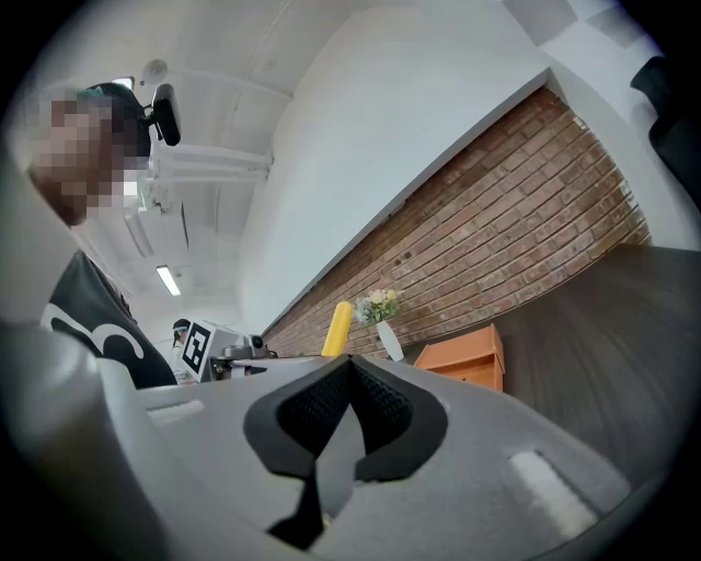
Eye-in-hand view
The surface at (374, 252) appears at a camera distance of 96.6 cm.
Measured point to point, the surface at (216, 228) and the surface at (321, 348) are 241.8 cm apart.
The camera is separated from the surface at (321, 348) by 156.1 cm.
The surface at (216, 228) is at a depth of 212.5 cm.
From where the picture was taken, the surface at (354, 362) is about 9.9 cm away.
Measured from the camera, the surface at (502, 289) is 54.9 cm away.
